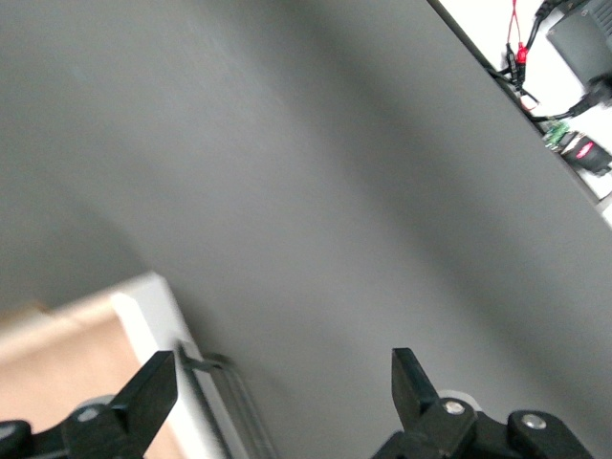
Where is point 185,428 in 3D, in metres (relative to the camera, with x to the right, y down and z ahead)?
(-0.085, 0.135, 0.254)

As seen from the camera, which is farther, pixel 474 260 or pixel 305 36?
pixel 474 260

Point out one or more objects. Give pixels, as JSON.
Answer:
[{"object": "handle", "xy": [222, 400]}]

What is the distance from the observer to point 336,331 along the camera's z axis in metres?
0.450

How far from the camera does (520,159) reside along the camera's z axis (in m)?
0.447

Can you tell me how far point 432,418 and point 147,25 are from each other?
0.460 m

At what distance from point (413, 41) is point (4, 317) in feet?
1.861

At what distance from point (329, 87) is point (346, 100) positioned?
0.97 inches

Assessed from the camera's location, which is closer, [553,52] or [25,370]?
[25,370]

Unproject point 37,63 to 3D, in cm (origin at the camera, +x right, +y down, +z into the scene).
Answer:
(-29.3, -18.4, 39.8)

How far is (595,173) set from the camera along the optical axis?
1.521 feet

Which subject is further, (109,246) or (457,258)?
(457,258)

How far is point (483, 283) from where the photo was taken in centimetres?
45.8

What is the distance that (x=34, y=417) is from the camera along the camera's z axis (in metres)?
0.301

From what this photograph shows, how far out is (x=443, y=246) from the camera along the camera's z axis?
0.449 metres

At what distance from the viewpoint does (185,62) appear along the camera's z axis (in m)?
0.408

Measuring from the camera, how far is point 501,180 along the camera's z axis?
1.469 feet

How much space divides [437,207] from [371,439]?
303 millimetres
